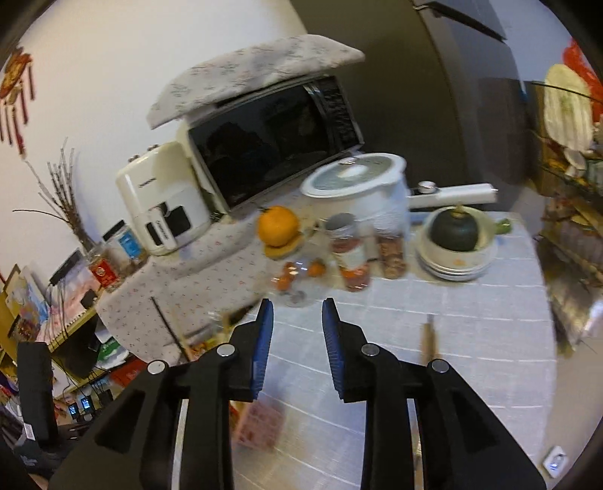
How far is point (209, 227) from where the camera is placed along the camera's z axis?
0.64 m

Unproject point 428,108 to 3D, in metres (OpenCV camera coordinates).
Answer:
(0.382, -0.410, 0.504)

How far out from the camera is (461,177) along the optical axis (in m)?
0.55

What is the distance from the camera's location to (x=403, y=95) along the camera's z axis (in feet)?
1.79

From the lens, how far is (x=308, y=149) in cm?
59.1

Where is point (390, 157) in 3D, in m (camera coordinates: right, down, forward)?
(0.207, -0.205, 0.460)

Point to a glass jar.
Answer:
[298, 279]

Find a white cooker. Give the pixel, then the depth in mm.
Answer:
(358,189), 391 mm

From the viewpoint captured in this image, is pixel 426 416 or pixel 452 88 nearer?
pixel 426 416

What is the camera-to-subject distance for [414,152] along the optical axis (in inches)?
25.82

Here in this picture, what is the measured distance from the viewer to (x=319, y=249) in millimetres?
499

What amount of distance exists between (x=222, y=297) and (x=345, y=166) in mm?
508

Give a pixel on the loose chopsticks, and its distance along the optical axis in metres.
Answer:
[428,337], 0.299 metres

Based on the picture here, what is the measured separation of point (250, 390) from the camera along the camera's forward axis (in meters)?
0.06

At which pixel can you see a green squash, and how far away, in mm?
(456,230), 319 mm

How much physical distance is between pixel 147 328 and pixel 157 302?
0.376 feet

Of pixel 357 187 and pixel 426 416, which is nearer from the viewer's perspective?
pixel 426 416

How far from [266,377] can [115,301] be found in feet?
1.81

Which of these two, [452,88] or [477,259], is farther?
[452,88]

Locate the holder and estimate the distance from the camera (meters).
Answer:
[260, 426], 0.229 meters

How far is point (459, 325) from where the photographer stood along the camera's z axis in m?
0.29

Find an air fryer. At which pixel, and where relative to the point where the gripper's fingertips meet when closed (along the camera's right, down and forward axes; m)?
(164, 207), offset (-0.356, -0.148, 0.411)

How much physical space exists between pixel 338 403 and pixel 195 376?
29.5 cm
